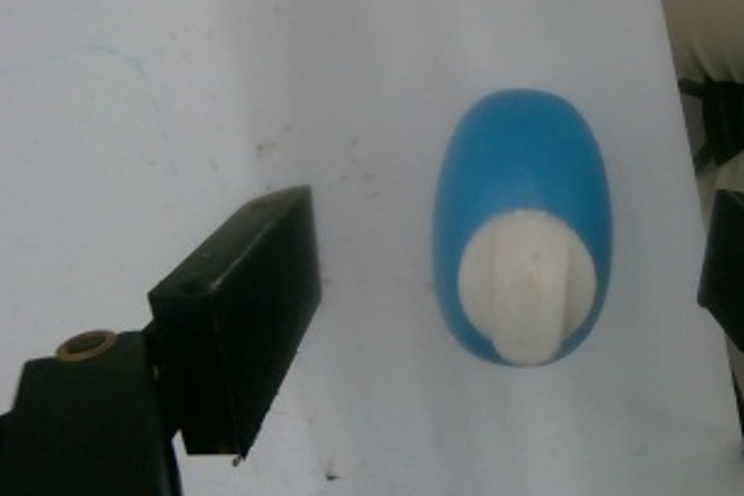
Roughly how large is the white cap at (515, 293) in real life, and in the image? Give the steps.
Physical size ≈ 3.4 cm
Edges: (479, 330), (576, 233)
Size in the image = √((576 − 479)² + (330 − 233)²) = 137 px
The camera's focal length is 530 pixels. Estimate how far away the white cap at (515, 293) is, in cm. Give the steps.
Depth = focal length × physical size / size in the image = 530 × 3.4 / 137 = 13.2 cm
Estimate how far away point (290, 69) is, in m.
0.31
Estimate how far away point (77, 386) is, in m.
0.06
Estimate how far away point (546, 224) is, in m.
0.13
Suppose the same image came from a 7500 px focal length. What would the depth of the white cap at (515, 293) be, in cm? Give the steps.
Depth = focal length × physical size / size in the image = 7500 × 3.4 / 137 = 186.1 cm
